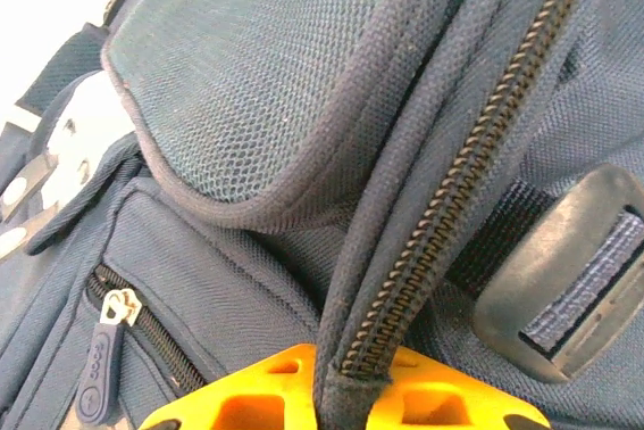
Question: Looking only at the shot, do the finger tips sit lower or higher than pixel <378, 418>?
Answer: higher

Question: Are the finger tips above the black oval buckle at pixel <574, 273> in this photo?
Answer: no

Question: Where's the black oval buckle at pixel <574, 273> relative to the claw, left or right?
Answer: right

